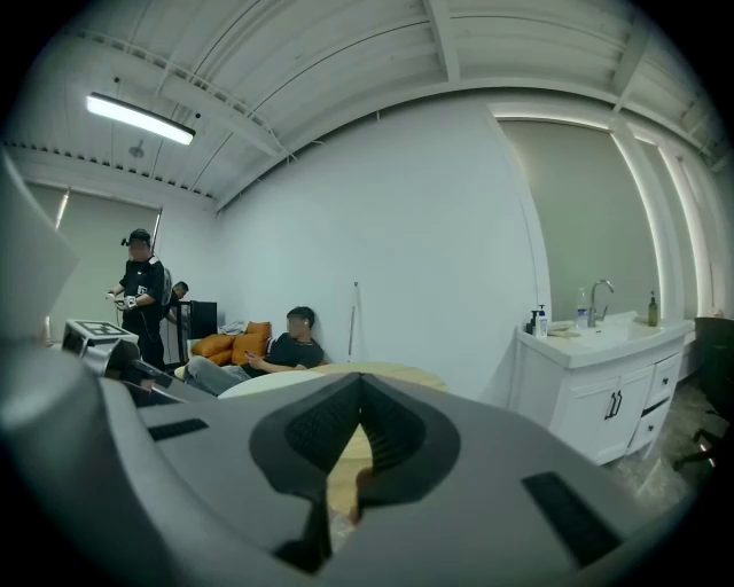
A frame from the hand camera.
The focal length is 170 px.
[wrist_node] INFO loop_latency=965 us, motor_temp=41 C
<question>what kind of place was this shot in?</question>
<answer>Indoor room with white walls</answer>
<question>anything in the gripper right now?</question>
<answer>Nothing clearly held</answer>
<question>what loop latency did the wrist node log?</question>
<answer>The wrist node logged a loop latency of 965 us.</answer>
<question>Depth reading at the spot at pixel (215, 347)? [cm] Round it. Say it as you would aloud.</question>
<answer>one hundred twenty-nine centimetres</answer>
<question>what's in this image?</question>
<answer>A fisheye view past a dark gripper into a white room, with a person standing in black, someone reclining by orange cushions, another person partly hidden behind, and a white sink cabinet on the right.</answer>
